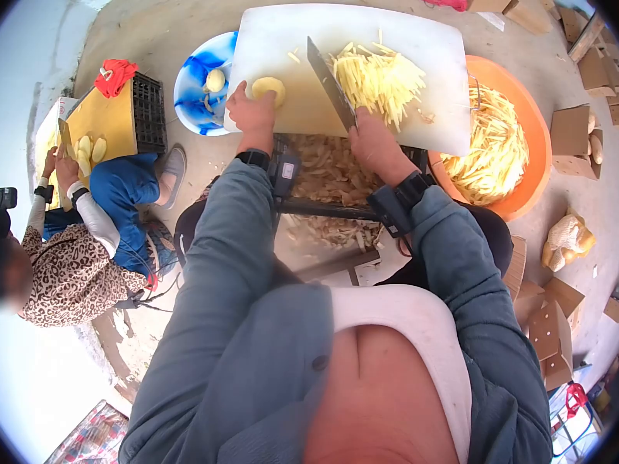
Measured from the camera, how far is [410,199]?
29.7 cm

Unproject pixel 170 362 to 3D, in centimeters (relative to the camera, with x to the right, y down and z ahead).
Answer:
(-11.4, 11.0, 15.1)

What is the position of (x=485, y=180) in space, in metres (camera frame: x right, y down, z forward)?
(0.511, -0.143, 0.536)

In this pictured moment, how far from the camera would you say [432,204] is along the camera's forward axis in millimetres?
276

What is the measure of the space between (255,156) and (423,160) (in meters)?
0.354

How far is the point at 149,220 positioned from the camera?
0.849m

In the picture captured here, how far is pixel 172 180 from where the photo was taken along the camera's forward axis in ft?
2.459

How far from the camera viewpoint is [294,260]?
0.823m

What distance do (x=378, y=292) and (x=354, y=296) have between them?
2.8 centimetres

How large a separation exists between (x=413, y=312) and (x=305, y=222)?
597 mm

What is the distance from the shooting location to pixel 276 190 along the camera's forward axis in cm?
34.4

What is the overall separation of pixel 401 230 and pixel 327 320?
0.512 feet

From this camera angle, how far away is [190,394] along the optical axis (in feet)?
0.425

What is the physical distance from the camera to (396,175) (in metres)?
0.300

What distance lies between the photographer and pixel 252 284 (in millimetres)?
281

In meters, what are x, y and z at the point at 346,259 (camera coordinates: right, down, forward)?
(0.123, 0.092, 0.788)

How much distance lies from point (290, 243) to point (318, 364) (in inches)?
25.52
